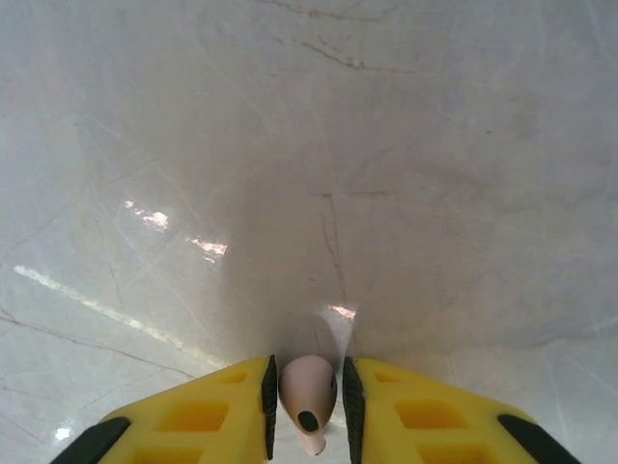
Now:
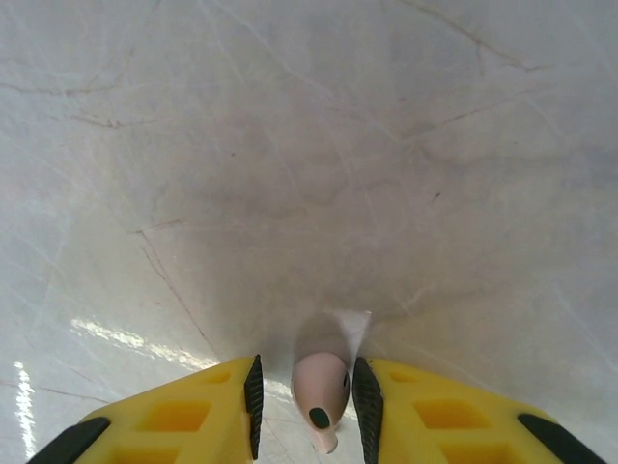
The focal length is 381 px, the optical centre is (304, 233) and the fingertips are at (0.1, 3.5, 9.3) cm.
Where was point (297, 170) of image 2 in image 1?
[554, 165]
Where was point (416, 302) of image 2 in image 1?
out of view
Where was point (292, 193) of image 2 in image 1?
[534, 189]
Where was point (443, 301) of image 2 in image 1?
out of view
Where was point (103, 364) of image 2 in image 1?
[207, 336]
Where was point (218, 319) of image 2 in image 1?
[378, 308]
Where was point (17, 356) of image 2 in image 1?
[97, 309]
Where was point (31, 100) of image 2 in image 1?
[257, 10]
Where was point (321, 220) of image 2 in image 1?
[553, 224]
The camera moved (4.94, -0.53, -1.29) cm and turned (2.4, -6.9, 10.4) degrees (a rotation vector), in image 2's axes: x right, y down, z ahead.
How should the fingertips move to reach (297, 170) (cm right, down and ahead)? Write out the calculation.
Match in image 1: (554, 165)
Lens distortion: small
With the camera's turn undone = (554, 165) rotated by (-2.4, 6.9, -10.4) degrees = (605, 124)
Disparity in x = 605 - 297 = 308 px
Pixels from centre = 605 - 304 = 301 px
Depth = (focal length * move right - pixels from centre * move ahead) / disparity = (381 * 4.94 - 301 * (-1.29)) / 308 = (1882.14 - (-388.29)) / 308 = 2270.43 / 308 = 7.4 cm
Right of the camera = (x - centre x) * depth / focal length = (297 - 304) * 7.4 / 381 = -0.1 cm
Down from the camera = (y - centre y) * depth / focal length = (170 - 233) * 7.4 / 381 = -1.2 cm
From the fingertips = (right, down, depth) - fingertips = (-0.1, -1.2, 7.4) - (0.1, 3.5, 9.3) = (-0.2, -4.7, -1.9) cm
Between the fingers? no
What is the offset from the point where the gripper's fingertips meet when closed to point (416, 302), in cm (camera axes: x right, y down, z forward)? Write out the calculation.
Match in image 1: out of view, so can't triangulate
Depth ≈ 8.0 cm
Right of the camera = (x - centre x) * depth / focal length = (416 - 304) * 8.0 / 381 = 2.4 cm
Down from the camera = (y - centre y) * depth / focal length = (302 - 233) * 8.0 / 381 = 1.4 cm
From the fingertips = (right, down, depth) - fingertips = (2.4, 1.4, 8.0) - (0.1, 3.5, 9.3) = (2.3, -2.1, -1.3) cm
Between the fingers? no
